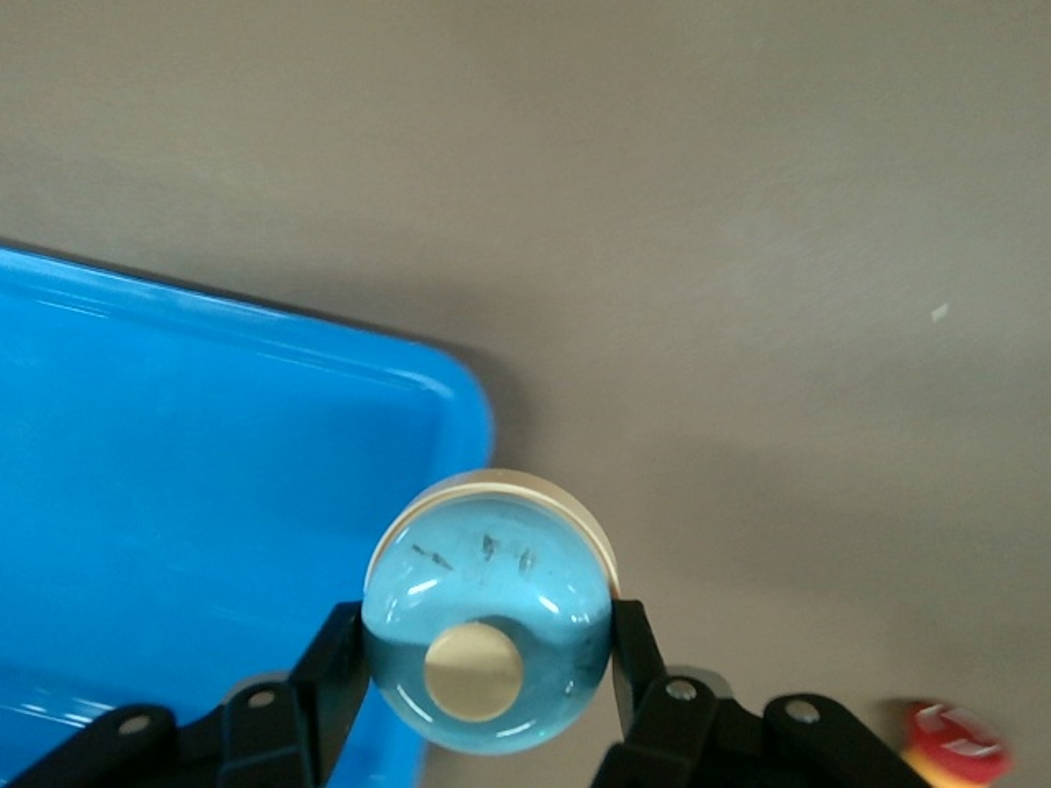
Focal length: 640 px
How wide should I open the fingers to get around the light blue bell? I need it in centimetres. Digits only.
5.4
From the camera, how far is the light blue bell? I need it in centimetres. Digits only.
12.9
